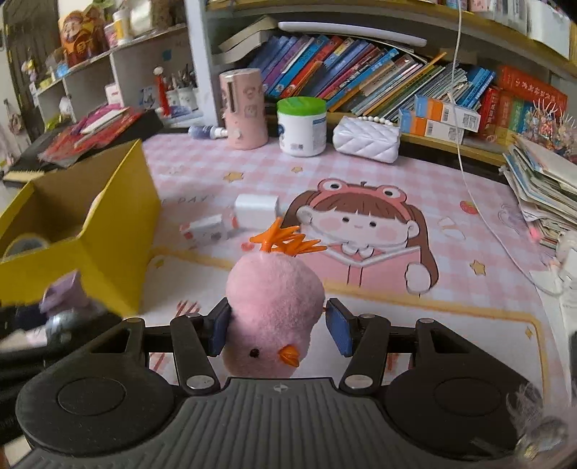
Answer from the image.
Given the green lid and the pink plush chick, the farther one from the lens is the green lid.
From the image, the width of the small white block seen at [257, 212] is estimated at 0.054 meters.
In terms of distance to the camera, between the pink cylinder and the yellow box seen at [103, 238] the larger belongs to the pink cylinder.
The depth at the small white block seen at [257, 212] is 0.326 meters.
